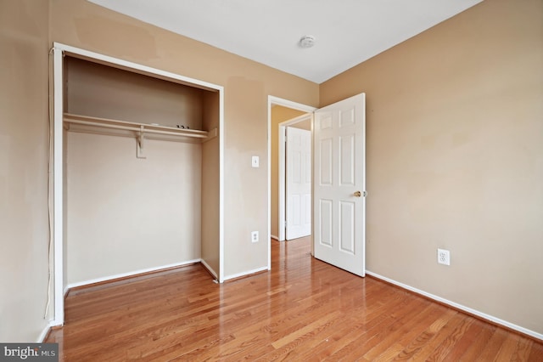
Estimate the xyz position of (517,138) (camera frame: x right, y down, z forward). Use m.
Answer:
(1.74, -0.30, 1.57)

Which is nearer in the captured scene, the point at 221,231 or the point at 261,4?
the point at 261,4

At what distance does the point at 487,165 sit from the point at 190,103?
3057 mm

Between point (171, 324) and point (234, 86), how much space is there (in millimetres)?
2284

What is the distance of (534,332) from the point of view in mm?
1513

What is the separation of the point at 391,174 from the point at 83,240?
3222 millimetres

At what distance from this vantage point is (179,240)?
9.12ft

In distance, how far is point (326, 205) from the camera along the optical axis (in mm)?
2916

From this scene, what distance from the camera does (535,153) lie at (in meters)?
1.50

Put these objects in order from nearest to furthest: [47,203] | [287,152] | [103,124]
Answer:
1. [47,203]
2. [103,124]
3. [287,152]

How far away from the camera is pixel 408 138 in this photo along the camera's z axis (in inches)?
86.0

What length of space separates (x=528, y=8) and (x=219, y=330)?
312cm

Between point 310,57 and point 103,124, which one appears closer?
point 103,124

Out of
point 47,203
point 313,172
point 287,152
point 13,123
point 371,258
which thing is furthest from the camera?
point 287,152

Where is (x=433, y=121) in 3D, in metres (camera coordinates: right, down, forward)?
(1.46, -0.54, 2.00)

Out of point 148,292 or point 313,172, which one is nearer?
point 148,292

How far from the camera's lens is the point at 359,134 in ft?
8.20

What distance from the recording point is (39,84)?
142 centimetres

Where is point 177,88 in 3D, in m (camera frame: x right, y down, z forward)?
(-1.17, -1.15, 2.77)

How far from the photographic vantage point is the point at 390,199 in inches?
92.3

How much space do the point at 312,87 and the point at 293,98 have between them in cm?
45

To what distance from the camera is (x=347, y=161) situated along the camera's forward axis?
2.62 m

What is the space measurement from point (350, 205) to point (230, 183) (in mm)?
1414
